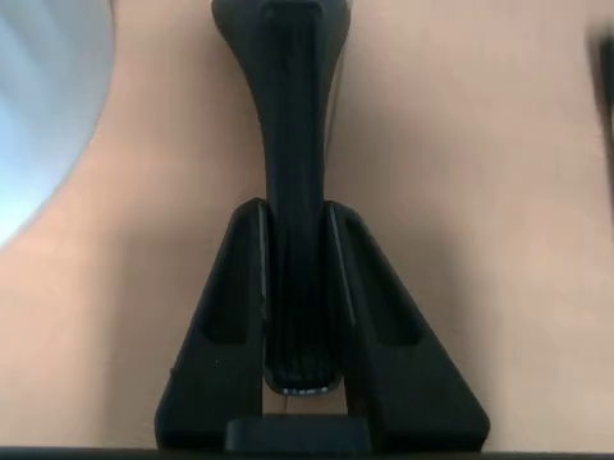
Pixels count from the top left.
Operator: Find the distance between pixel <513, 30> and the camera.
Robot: Around 166 millimeters.
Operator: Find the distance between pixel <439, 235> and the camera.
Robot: Around 147 millimeters.
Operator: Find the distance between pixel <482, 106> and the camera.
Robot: Around 159 millimeters.
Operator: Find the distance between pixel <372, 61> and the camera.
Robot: Around 161 millimeters.
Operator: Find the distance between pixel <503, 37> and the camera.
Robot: Around 166 millimeters.
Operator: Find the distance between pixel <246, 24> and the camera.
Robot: Around 141 millimeters.
